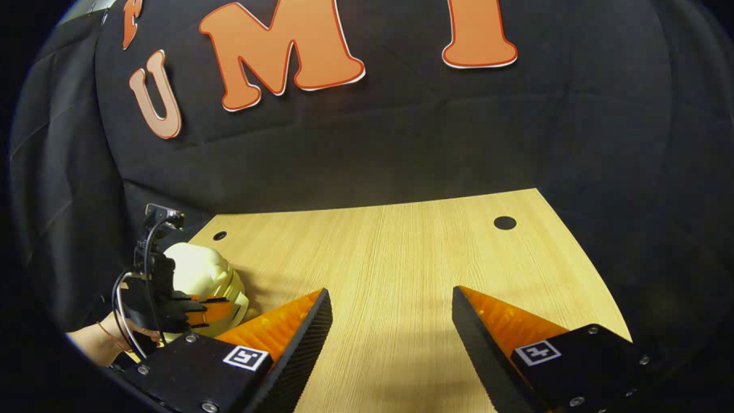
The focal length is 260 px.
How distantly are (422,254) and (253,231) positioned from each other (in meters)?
0.50

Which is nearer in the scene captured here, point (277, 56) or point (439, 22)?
point (439, 22)

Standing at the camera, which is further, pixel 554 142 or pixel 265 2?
pixel 554 142

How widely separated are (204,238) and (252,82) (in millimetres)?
597

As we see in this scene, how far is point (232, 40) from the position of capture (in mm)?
391

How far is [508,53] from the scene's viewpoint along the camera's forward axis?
368 mm

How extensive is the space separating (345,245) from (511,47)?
2.018 ft

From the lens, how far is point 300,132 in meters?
0.56

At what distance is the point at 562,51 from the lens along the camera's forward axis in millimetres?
329

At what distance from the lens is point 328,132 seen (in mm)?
549

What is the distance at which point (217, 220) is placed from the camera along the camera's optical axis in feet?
2.74

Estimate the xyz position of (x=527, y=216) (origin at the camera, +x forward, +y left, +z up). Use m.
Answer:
(0.524, -0.374, -0.037)

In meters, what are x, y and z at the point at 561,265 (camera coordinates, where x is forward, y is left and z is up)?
(0.383, -0.367, -0.141)

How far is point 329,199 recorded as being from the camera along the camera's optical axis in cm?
70.0

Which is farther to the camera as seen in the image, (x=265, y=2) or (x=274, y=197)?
(x=274, y=197)

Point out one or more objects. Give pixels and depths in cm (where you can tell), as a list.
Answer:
- black cloth wall (389,150): 57.2 cm
- suitcase (208,274)
- table (389,263): 52.3 cm

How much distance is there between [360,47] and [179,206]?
0.89m

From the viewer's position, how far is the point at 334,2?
334 mm
